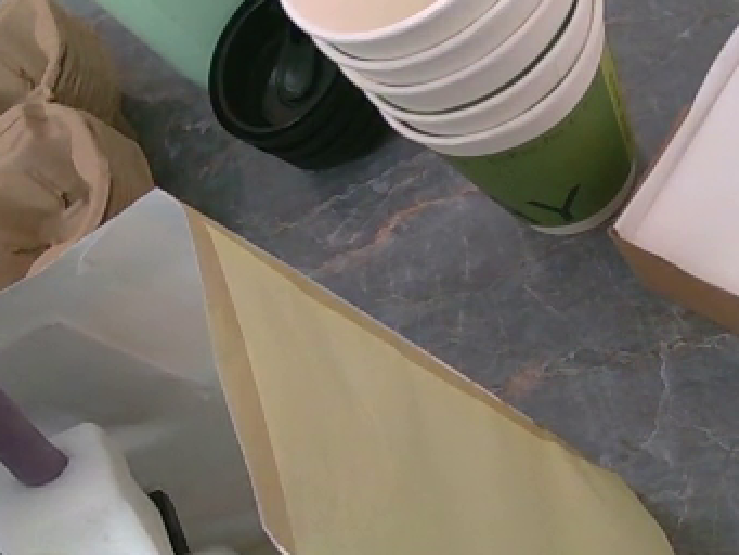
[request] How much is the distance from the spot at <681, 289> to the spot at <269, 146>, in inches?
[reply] That's roughly 8.6 inches.
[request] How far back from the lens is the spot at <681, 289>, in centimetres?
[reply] About 32.3 centimetres.
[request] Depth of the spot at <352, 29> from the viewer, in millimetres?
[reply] That's 264 millimetres.
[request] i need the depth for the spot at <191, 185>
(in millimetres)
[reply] I'd estimate 523 millimetres.
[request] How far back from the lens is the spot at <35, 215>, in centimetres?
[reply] The spot at <35, 215> sits about 49.7 centimetres away.
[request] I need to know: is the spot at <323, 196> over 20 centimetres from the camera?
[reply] yes
